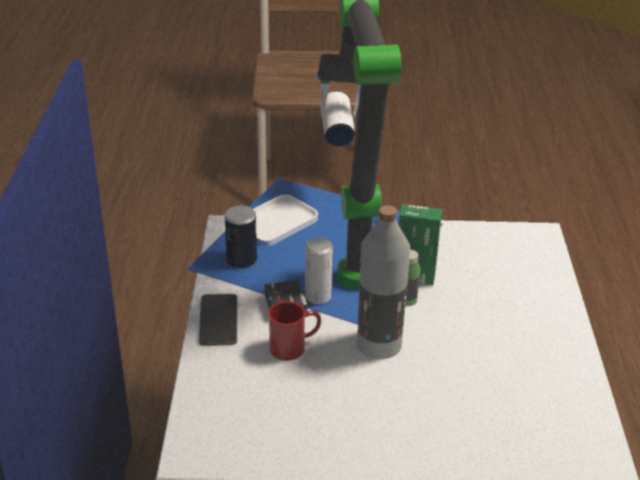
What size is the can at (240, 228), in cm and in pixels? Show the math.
True size ≈ 13.2 cm
Endpoints: (239, 206), (242, 268)
Size in pixels = sqrt((242 - 239)^2 + (268 - 206)^2) = 62 px
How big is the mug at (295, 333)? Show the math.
True size ≈ 10.5 cm
Endpoints: (295, 303), (295, 359)
Size in pixels = 359 - 303 = 56 px
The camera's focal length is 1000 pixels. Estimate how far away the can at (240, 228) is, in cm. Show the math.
Depth = focal length * true size / size in pixels = 1000 * 13.2 / 62 = 212.9 cm
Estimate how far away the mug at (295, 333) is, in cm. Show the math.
Depth = focal length * true size / size in pixels = 1000 * 10.5 / 56 = 187.5 cm
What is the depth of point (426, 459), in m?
1.691
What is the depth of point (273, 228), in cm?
223.3
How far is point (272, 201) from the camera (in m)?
2.307
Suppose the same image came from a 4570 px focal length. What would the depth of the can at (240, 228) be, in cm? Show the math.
Depth = focal length * true size / size in pixels = 4570 * 13.2 / 62 = 973.0 cm
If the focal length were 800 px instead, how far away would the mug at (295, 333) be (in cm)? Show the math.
Depth = focal length * true size / size in pixels = 800 * 10.5 / 56 = 150.0 cm
